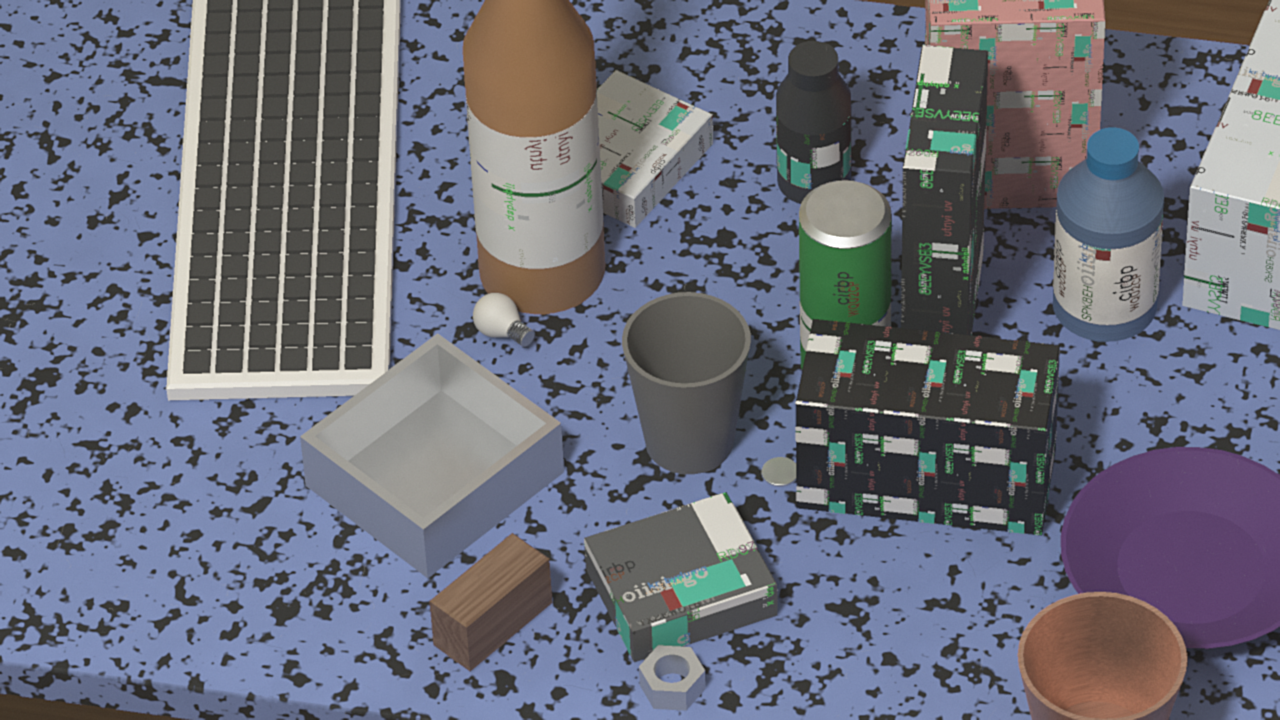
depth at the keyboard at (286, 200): 11 ft
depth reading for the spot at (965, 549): 10 ft
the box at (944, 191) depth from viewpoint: 10 ft
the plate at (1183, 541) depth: 10 ft
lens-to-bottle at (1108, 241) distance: 10 ft
